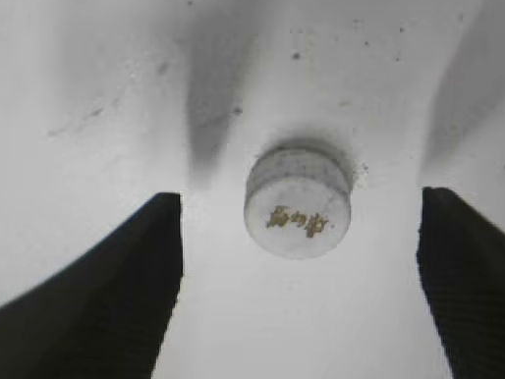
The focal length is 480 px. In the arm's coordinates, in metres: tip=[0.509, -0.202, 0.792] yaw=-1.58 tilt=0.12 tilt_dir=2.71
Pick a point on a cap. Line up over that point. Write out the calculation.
Cap: at (297, 203)
Where the gripper would land: (303, 222)
Gap right in the picture ≈ -0.002 m
Gap up in the picture ≈ 0.006 m
Picture right, in the arm's axes = (cos(yaw), sin(yaw)) = (cos(-1.58), sin(-1.58)) = (-0.009, -1.000)
Picture up, in the arm's axes = (-sin(yaw), cos(yaw)) = (1.000, -0.009)
Move = gap right × picture right + gap up × picture up = -0.002 × (-0.009, -1.000) + 0.006 × (1.000, -0.009) = (0.006, 0.002) m
Target = tip + move = (0.509, -0.202) + (0.006, 0.002) = (0.515, -0.200) m
Length of the move = √(0.006² + 0.002²) = 0.006 m
Lined up to begin with (within 0.02 m)? 0.006 < 0.02, so yes
